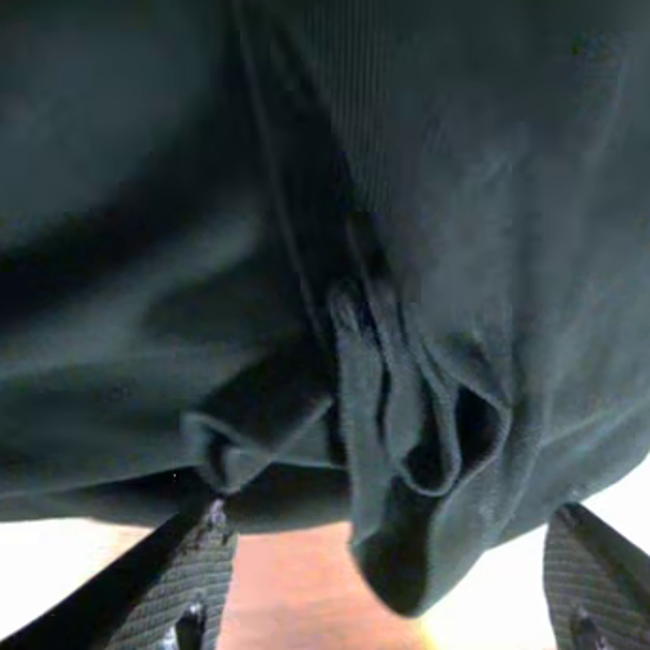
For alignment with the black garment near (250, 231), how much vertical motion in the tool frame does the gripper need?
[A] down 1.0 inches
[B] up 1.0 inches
B
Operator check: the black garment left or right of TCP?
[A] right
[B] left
B
